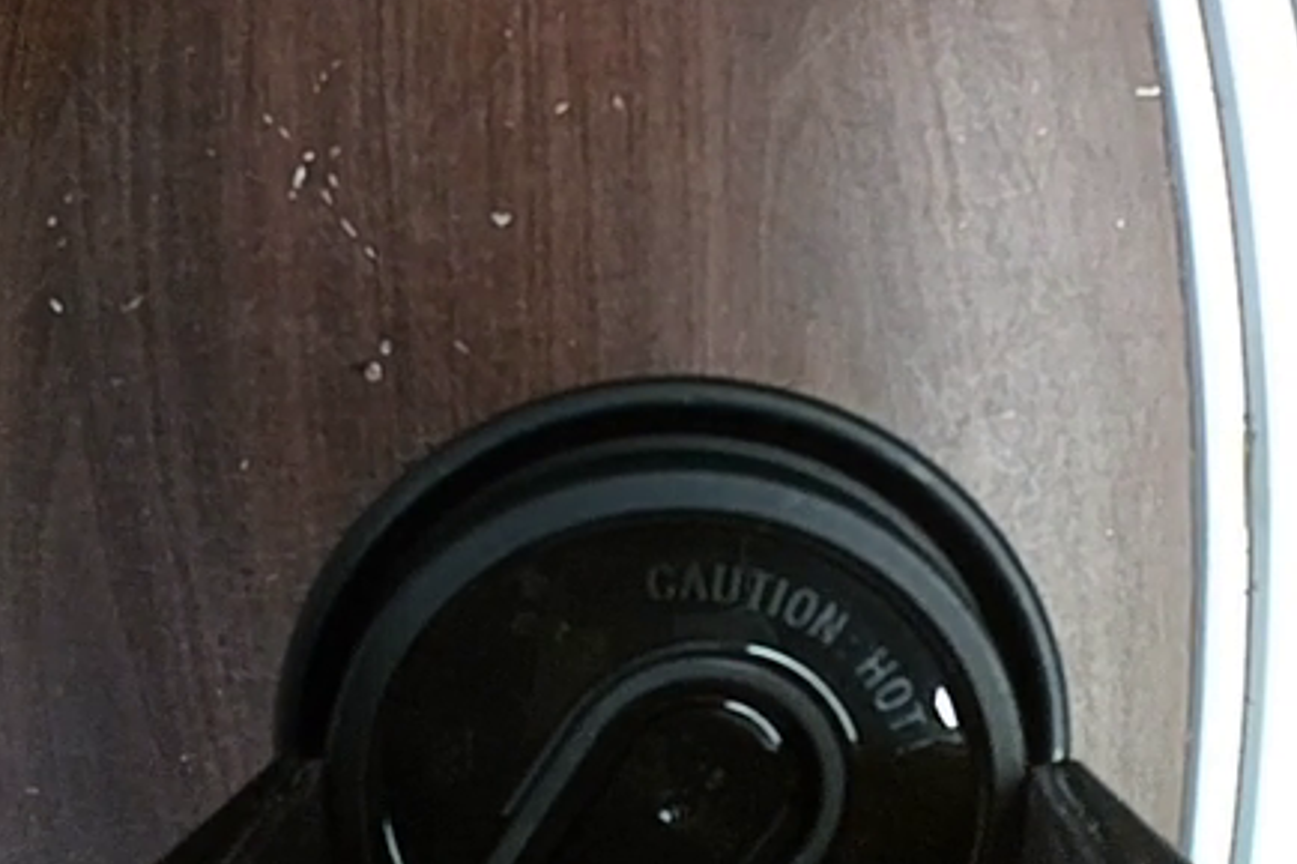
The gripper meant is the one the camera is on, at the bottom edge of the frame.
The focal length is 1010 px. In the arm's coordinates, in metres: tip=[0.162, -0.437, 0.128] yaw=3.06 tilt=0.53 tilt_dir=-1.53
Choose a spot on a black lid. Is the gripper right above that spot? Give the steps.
Black lid: at (682, 662)
Where the gripper would land: (677, 826)
Gap right in the picture ≈ 0.000 m
Gap up in the picture ≈ 0.019 m
Picture right, in the arm's axes = (cos(yaw), sin(yaw)) = (cos(3.06), sin(3.06)) = (-0.997, 0.082)
Picture up, in the arm's axes = (-sin(yaw), cos(yaw)) = (-0.082, -0.997)
Move = gap right * picture right + gap up * picture up = 0.000 * (-0.997, 0.082) + 0.019 * (-0.082, -0.997) = (-0.002, -0.019) m
New position = tip + move = (0.162, -0.437) + (-0.002, -0.019) = (0.160, -0.456) m
Distance to move = sqrt((-0.002)^2 + (-0.019)^2) = 0.019 m
Lined up (within 0.02 m)? 0.019 < 0.02, so yes
